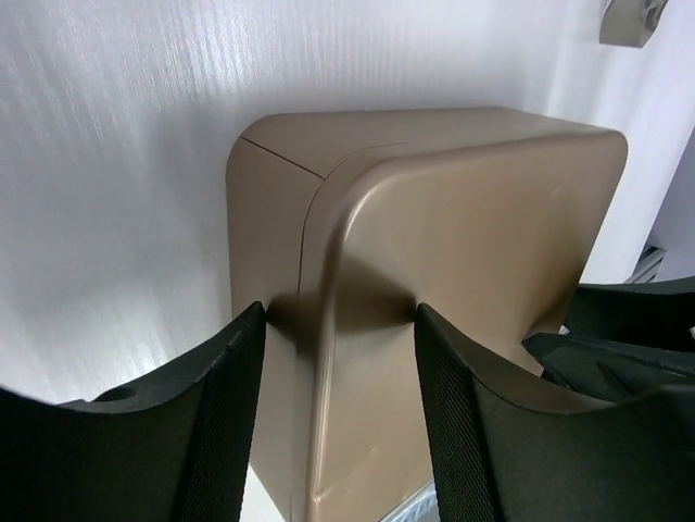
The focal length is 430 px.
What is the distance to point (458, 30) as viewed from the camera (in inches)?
7.57

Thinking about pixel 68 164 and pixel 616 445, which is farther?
pixel 68 164

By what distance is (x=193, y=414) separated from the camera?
7.7 cm

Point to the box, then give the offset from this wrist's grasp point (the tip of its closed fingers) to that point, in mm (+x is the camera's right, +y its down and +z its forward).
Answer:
(467, 218), offset (42, -33, -11)

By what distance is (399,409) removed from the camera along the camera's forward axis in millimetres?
166

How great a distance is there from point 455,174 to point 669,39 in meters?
0.337

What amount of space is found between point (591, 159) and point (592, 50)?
0.141 meters

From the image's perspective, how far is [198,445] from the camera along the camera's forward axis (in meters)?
0.079

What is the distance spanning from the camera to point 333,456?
0.483ft

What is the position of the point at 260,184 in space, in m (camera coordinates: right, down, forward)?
(-0.028, -0.025, 0.133)

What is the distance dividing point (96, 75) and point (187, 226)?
0.054 metres

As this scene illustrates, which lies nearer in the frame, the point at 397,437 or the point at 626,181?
the point at 397,437

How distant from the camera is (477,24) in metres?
0.198

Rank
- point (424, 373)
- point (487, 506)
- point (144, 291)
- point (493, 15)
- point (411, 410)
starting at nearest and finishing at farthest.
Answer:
point (487, 506) < point (424, 373) < point (144, 291) < point (411, 410) < point (493, 15)

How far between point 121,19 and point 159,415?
109 millimetres

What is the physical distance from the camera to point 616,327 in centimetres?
25.9

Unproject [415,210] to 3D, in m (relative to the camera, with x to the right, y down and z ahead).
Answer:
(0.019, -0.015, 0.120)

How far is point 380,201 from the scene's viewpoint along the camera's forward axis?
0.360 ft
